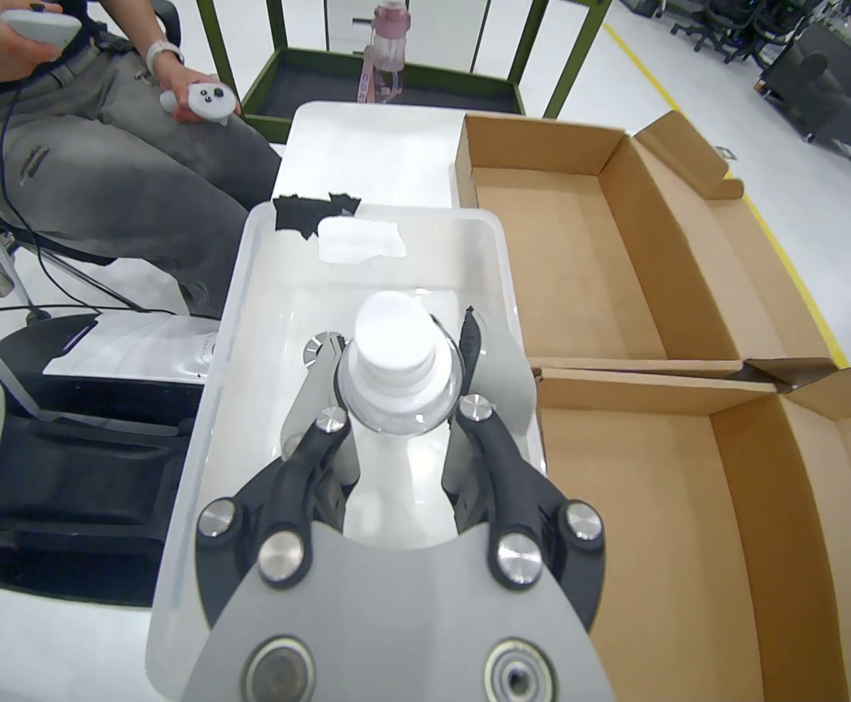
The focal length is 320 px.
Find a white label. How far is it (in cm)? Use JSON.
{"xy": [364, 240], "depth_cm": 27.3}
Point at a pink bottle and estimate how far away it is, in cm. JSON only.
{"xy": [381, 47], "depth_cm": 66.2}
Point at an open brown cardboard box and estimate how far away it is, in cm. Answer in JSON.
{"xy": [652, 531], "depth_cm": 24.6}
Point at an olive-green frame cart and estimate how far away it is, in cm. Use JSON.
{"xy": [311, 89], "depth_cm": 79.7}
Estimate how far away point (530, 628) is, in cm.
4.9
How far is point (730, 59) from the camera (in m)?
2.401
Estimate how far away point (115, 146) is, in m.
0.420
